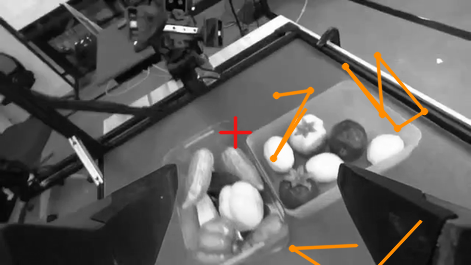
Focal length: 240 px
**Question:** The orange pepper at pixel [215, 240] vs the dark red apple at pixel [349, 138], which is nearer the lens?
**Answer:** The orange pepper sits closer.

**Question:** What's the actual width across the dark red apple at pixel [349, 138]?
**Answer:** Close to 0.068 m.

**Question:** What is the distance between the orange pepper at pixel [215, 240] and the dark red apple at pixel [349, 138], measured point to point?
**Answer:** They're about 0.280 m apart.

